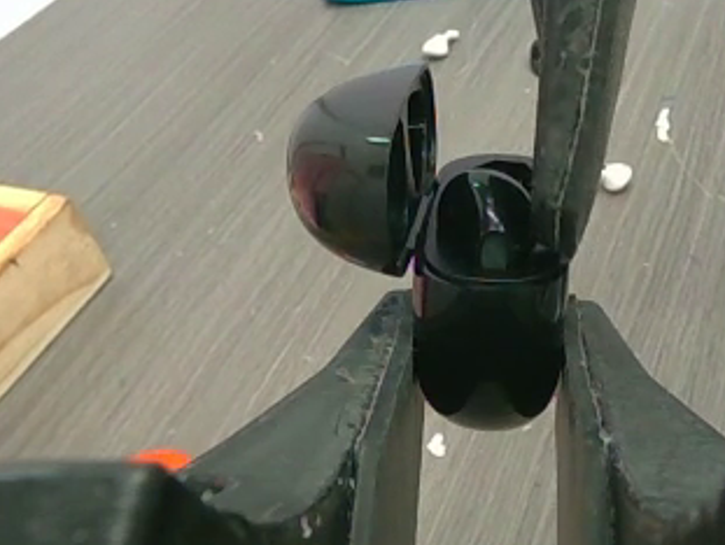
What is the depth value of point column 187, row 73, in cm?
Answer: 65.7 cm.
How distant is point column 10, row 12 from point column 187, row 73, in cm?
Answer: 23.1 cm.
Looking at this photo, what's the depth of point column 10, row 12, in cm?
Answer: 79.5 cm.
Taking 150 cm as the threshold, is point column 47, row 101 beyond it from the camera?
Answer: No.
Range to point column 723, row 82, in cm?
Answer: 50.8 cm.
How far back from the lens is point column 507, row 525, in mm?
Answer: 340 mm.
